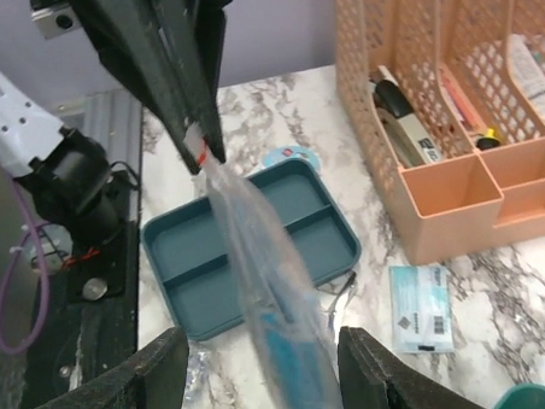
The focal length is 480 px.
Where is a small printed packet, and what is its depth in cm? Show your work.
Location: (421, 307)
Edges: (392, 310), (448, 307)
Apparent size = √((448 − 392)² + (310 − 307)²) = 56 px
Real size ≈ 5.8 cm
Distance from the camera = focal length × real size ÷ apparent size = 480 × 5.8 ÷ 56 = 49.7 cm
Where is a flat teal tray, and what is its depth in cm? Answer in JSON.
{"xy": [205, 274], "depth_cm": 54.2}
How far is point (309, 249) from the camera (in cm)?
54.6
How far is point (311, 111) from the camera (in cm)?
67.6
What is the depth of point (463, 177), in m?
0.503
